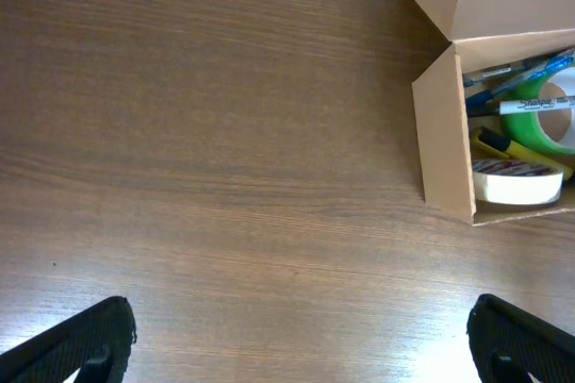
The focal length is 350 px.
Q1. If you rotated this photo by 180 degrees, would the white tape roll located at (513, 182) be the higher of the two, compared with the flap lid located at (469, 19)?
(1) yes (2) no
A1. 1

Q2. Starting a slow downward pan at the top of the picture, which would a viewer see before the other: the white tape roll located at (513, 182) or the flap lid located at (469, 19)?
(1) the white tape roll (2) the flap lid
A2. 2

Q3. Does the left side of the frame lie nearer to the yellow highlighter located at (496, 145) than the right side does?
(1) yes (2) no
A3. 2

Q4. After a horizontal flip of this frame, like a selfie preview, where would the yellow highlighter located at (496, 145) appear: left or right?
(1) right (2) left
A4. 2

